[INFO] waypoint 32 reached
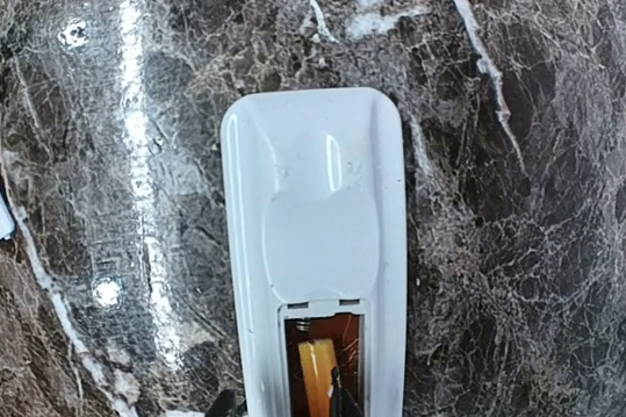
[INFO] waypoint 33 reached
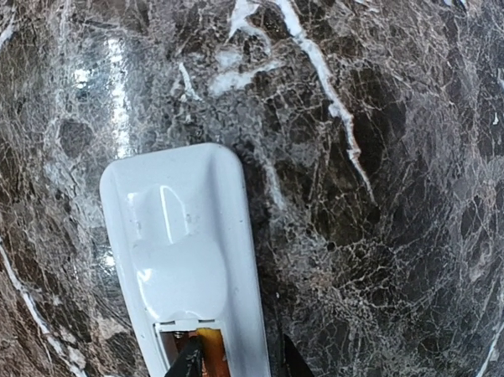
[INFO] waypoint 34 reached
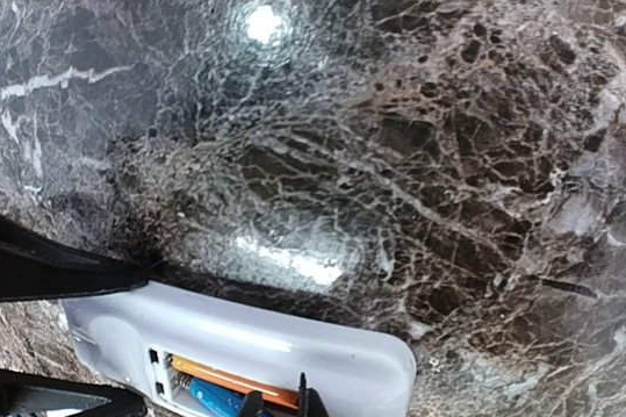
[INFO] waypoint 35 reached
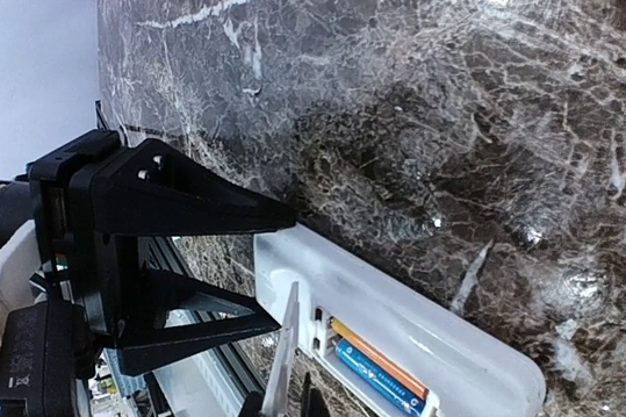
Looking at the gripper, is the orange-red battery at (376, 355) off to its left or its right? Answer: Right
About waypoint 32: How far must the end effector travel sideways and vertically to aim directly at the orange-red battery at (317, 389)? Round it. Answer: Right: 1 cm, up: 0 cm
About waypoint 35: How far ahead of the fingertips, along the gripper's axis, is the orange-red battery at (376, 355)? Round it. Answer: 2 cm
